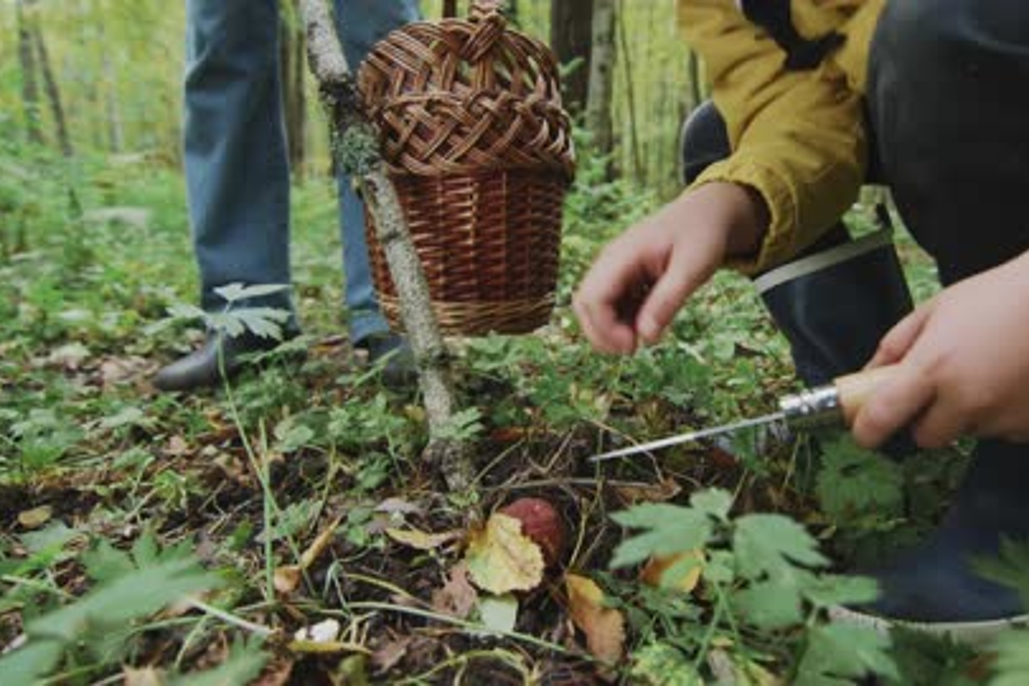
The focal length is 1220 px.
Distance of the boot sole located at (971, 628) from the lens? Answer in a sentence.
The distance between the lens and the boot sole located at (971, 628) is 64.1 cm.
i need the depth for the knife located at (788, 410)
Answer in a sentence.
The distance from the camera to the knife located at (788, 410) is 57.2 cm.
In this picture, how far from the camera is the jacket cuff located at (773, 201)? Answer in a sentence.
Looking through the camera, the jacket cuff located at (773, 201) is about 74.6 cm away.
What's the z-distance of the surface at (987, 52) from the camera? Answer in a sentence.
Along the camera's viewing axis, the surface at (987, 52) is 62.5 cm out.
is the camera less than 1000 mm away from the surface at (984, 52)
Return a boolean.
True
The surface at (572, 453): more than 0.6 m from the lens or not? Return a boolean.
True
